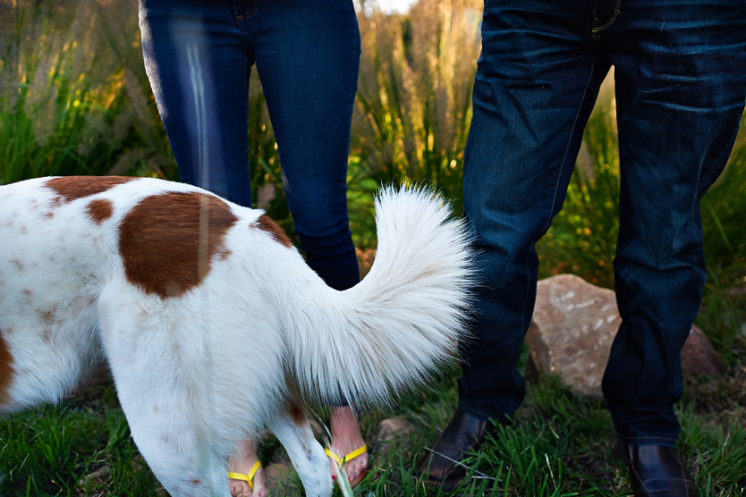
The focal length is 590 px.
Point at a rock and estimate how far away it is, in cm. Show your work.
Pixel: (592, 335)
Edges: (531, 321), (723, 367)
Size in the image = √((723 − 531)² + (367 − 321)²) = 197 px
Real size ≈ 55.5 cm
Distance from the camera = focal length × real size / size in the image = 590 × 55.5 / 197 = 166.2 cm
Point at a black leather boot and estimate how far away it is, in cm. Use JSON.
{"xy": [660, 487], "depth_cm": 118.3}
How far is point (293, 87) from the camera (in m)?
1.14
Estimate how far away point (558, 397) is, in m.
1.55
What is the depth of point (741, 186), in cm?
189.4
